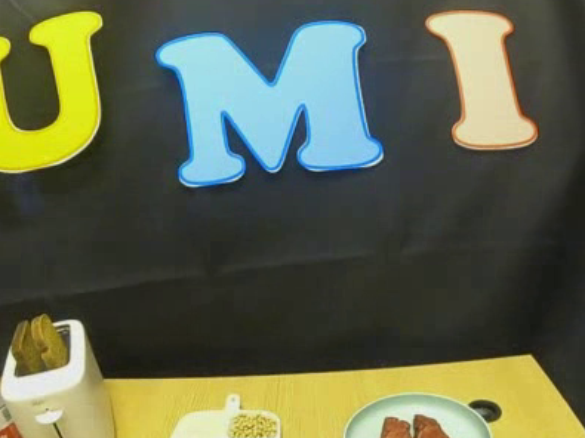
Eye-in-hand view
How far into the scene is pixel (x=208, y=278), counting from the camera (centimeters)?

~81.2 centimeters

What's the camera depth reading for pixel (x=523, y=135) (centimeters)?

~79.0 centimeters

Can you tell how far pixel (x=280, y=315) is from the camera (centimeters)?

~83.1 centimeters

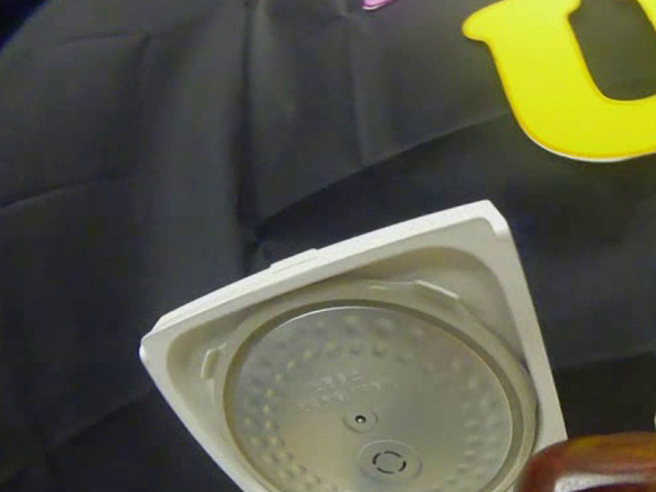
How far into the scene is pixel (x=290, y=193), counting from the camera (centimeters)?

~70.3 centimeters

What's the camera depth reading for the cooker lid near (x=364, y=407) (centimeters)?

~20.8 centimeters

Can you tell how far pixel (x=341, y=411) is from the camera (centimeters)?

~21.2 centimeters

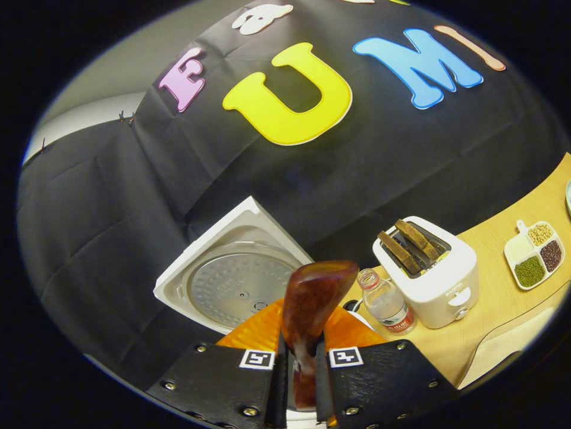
How far into the scene is the bottle near (x=386, y=302), counting from the camera (centimeters)?

~22.1 centimeters

What's the camera depth reading for the toaster near (x=435, y=279) (centimeters)?

~18.0 centimeters

Can you tell how far pixel (x=236, y=176) is from the camera (centimeters)?

~56.9 centimeters

